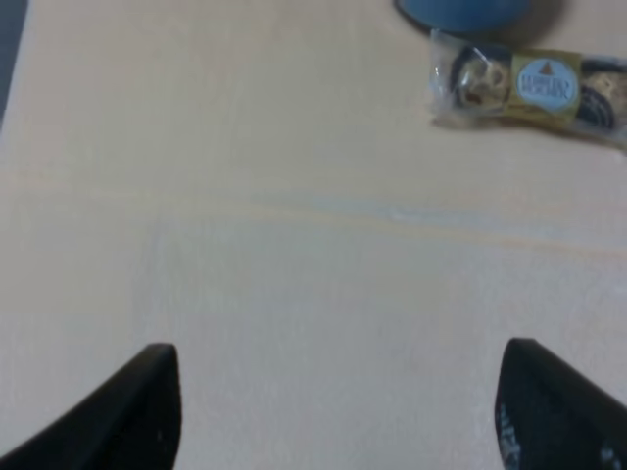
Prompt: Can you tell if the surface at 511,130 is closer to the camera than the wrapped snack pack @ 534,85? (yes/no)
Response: No

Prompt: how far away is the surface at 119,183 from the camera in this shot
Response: 33.2 centimeters

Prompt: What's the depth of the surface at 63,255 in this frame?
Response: 31.8 centimeters

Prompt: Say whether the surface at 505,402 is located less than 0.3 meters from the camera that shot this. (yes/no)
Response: Yes

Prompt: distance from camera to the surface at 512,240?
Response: 32.6 centimeters

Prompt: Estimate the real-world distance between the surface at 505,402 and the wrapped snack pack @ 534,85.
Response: 22.6 centimeters

